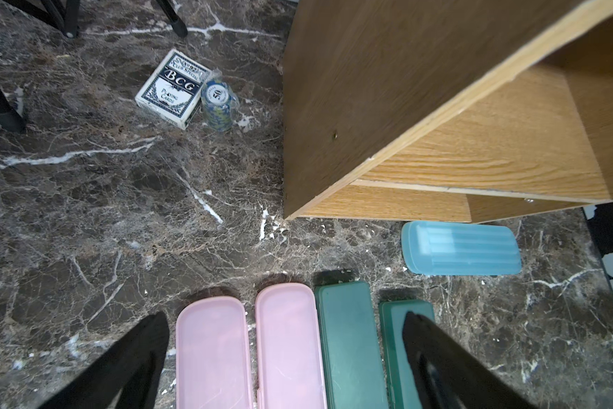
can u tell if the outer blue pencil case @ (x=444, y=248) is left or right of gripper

Right, as far as I can tell.

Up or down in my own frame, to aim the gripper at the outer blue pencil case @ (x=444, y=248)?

Shift down.

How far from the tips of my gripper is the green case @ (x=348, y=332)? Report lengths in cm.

My estimate: 23.0 centimeters.

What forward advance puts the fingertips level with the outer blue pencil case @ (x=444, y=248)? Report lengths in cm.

Approx. 22.2 centimeters.

